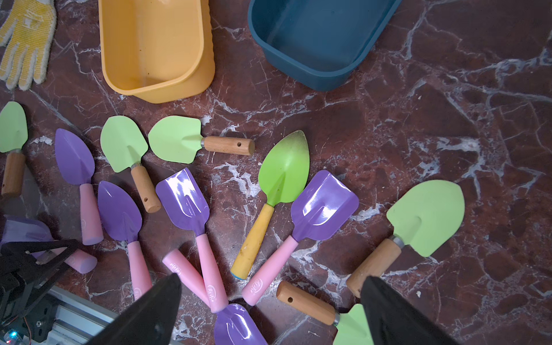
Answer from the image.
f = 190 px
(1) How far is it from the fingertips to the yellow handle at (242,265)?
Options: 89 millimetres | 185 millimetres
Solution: 185 millimetres
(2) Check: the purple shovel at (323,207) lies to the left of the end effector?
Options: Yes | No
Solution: No
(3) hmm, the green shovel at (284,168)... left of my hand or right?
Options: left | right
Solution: right
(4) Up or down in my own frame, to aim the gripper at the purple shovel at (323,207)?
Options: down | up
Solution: down
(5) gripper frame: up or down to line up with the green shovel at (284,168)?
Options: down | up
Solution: down
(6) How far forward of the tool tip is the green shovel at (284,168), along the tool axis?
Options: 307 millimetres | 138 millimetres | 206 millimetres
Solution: 206 millimetres
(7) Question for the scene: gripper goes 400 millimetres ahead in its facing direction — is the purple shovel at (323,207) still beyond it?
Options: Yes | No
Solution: No
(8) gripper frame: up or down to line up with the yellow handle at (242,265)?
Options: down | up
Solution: down
